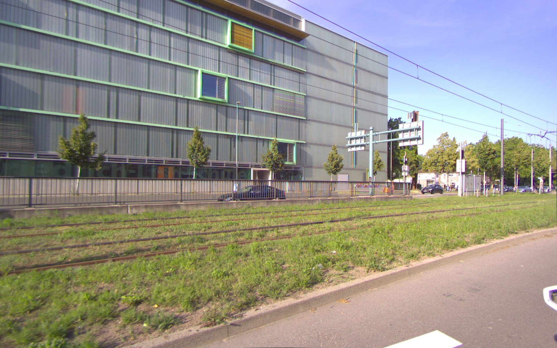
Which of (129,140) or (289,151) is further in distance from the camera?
(289,151)

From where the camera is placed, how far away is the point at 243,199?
13976 millimetres

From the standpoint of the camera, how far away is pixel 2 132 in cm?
2506

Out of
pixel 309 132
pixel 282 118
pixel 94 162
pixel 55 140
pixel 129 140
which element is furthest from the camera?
pixel 309 132

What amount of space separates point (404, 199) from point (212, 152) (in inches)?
954

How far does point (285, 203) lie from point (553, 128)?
34.9 meters

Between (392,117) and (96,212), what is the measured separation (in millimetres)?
63567

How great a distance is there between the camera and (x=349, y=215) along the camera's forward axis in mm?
11000

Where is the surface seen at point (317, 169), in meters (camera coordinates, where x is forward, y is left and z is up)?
(46.89, -6.03, 0.98)

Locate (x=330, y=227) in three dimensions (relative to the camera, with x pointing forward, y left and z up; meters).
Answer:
(8.17, -1.42, -1.41)

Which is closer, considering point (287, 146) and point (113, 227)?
point (113, 227)

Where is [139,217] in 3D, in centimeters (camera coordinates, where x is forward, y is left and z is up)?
(943, 464, -132)

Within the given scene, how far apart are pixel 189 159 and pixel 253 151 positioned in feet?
36.8

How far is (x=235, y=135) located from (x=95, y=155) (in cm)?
1437

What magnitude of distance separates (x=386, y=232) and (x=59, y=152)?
26.4 metres

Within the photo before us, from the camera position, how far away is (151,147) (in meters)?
32.1

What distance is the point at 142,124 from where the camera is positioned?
31555mm

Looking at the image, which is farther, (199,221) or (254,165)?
(254,165)

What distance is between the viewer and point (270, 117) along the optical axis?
41453 mm

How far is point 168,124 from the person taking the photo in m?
33.0

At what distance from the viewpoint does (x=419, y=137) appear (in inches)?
1136

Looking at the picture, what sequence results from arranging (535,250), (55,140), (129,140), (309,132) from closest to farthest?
(535,250), (55,140), (129,140), (309,132)

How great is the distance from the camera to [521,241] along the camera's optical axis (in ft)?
21.7
